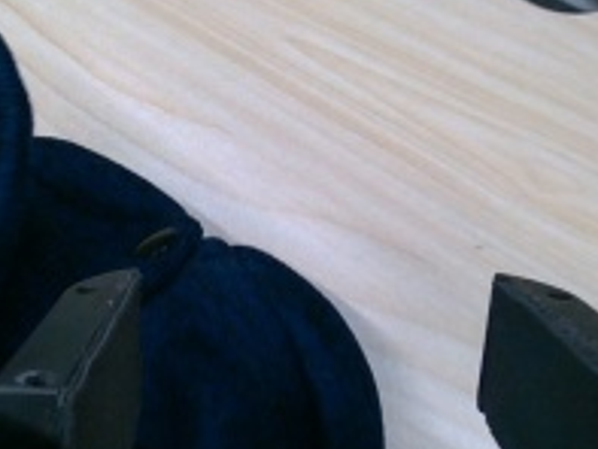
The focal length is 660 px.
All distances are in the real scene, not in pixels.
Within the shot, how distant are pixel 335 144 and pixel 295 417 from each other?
0.335ft

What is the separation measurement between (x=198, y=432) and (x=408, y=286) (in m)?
0.085

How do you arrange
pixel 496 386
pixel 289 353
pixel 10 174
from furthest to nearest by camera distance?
pixel 289 353, pixel 10 174, pixel 496 386

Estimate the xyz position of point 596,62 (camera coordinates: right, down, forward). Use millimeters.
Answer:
(103, -56, 242)

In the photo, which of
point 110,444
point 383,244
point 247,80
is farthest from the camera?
point 247,80

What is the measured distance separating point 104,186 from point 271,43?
9.1 cm

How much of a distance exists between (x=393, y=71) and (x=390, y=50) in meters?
0.011

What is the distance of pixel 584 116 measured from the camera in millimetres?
229

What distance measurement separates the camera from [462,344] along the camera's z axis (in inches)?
7.32

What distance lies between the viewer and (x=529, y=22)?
253 millimetres

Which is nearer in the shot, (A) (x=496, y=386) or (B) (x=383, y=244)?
(A) (x=496, y=386)

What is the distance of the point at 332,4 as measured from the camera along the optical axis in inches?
10.16

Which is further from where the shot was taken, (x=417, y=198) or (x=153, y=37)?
(x=153, y=37)

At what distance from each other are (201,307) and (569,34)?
0.574 ft

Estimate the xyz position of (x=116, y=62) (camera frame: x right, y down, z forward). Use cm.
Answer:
(-6.7, -5.9, 24.2)

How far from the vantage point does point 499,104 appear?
23.2 cm

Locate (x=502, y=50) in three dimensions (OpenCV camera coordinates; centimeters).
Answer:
(7.1, -6.2, 24.5)

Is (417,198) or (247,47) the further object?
(247,47)

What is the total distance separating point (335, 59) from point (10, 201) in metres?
0.146

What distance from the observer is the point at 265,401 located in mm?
148

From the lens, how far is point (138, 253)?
0.586 feet

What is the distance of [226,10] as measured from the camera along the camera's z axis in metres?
0.257

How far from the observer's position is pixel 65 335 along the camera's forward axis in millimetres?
76
